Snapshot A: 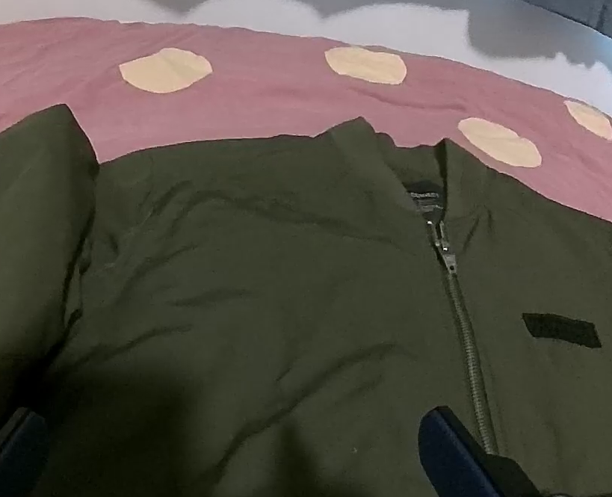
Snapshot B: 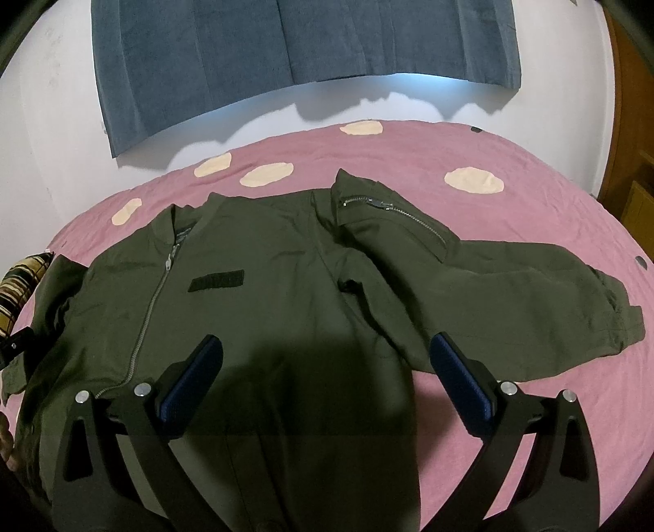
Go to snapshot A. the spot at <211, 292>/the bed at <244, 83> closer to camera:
the spot at <211, 292>
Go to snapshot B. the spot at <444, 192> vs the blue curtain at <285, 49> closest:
the spot at <444, 192>
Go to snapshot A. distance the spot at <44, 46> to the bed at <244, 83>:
30 centimeters
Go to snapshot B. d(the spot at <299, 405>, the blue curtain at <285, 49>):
81 centimeters
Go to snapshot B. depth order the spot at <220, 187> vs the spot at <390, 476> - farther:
the spot at <220, 187>
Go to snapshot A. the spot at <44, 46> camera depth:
50 centimeters
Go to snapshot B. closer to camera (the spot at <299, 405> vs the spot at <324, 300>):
the spot at <299, 405>
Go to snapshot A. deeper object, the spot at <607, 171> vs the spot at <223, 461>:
the spot at <607, 171>
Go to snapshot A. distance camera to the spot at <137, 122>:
39 centimeters
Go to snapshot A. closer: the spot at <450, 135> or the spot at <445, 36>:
the spot at <450, 135>
